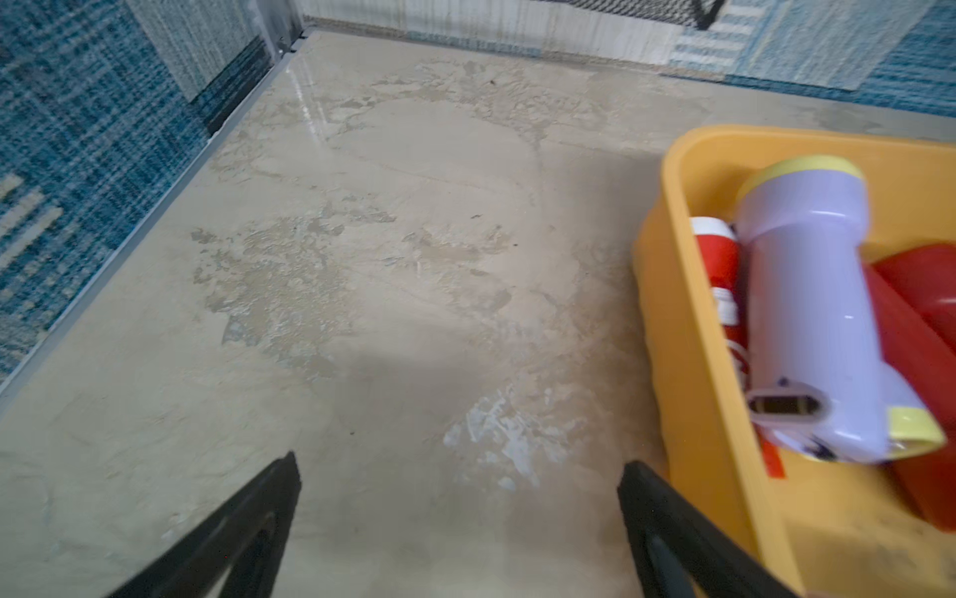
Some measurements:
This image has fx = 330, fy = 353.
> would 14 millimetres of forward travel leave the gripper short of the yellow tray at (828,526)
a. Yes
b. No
a
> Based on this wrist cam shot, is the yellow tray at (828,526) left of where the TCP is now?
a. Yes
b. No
b
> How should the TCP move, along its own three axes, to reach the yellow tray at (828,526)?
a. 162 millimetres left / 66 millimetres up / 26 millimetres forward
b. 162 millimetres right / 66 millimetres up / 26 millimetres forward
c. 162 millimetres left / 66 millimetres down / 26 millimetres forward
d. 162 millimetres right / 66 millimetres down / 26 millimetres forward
d
